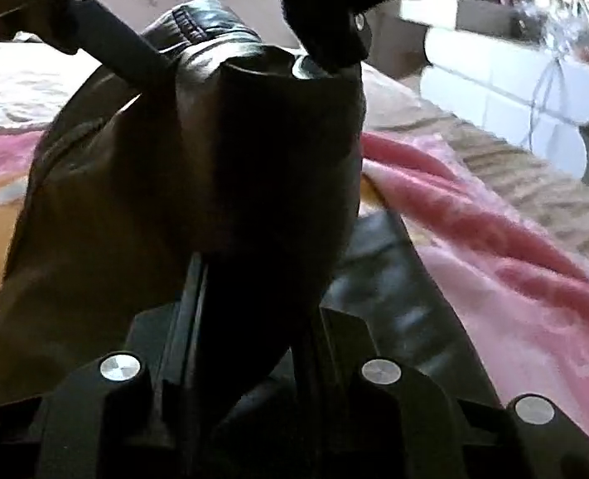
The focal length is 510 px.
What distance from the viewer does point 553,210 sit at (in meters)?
0.56

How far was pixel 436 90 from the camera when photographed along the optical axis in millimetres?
2150

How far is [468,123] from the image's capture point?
2.950 ft

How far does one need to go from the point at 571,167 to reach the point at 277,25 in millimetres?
1903

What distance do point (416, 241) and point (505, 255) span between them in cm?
8.3

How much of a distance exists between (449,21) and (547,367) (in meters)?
2.02

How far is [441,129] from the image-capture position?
84.3 cm

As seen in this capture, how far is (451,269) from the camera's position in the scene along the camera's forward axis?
15.77 inches

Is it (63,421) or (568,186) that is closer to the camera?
(63,421)

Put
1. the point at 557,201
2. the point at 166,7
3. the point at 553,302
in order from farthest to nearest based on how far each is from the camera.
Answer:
the point at 166,7 > the point at 557,201 > the point at 553,302

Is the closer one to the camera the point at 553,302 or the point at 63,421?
the point at 63,421

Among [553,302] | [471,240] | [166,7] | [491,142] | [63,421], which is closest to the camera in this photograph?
[63,421]

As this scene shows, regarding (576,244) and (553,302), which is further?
(576,244)

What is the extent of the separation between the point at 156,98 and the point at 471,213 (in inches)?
14.47

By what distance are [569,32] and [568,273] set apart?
5.433ft

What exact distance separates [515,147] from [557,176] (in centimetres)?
13.5

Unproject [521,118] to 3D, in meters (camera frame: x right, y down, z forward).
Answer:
(0.788, -0.382, 1.582)

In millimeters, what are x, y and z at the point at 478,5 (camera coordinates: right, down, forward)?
(823, -975, 1924)

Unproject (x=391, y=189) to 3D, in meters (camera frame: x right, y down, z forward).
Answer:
(0.104, -0.052, 0.534)

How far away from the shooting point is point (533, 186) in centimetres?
62.3

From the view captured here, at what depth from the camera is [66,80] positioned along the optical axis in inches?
39.57

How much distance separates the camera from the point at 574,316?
13.81 inches

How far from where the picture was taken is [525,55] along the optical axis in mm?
1534
